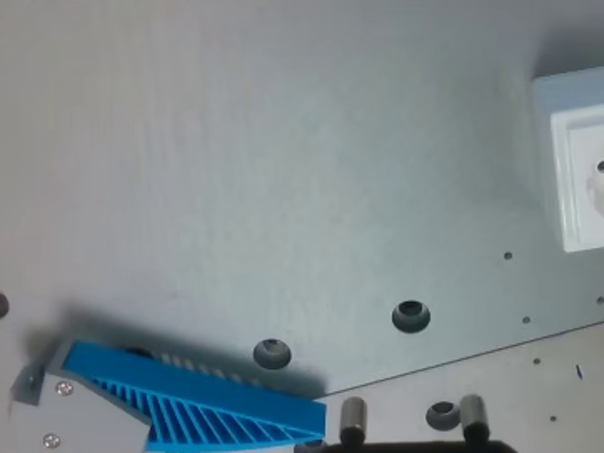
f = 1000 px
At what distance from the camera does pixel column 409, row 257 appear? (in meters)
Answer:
0.461 m
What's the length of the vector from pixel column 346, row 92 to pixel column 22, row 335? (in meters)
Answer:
0.196 m
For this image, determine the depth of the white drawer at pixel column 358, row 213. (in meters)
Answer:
No white drawer in view, so I can't say.
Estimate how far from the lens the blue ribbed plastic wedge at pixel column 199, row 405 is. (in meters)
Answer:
0.460 m
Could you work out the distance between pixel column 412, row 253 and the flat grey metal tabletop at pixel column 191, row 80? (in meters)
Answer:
0.125 m
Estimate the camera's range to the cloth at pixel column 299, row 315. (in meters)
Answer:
I can't spot any cloth.
